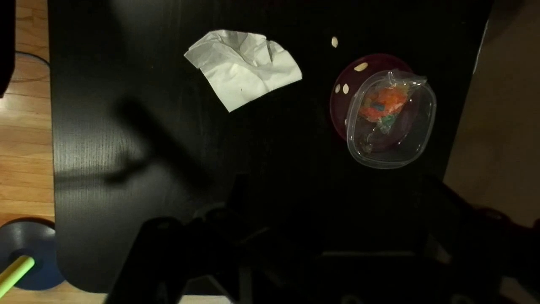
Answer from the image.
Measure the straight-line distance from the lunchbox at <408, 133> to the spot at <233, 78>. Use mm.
359 millimetres.

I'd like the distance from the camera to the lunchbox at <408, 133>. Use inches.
24 inches.

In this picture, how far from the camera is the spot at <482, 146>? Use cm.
59 centimetres.

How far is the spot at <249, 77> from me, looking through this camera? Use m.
0.57 metres.

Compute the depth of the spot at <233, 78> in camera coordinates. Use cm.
57 centimetres.

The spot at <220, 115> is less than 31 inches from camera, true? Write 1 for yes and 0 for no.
1

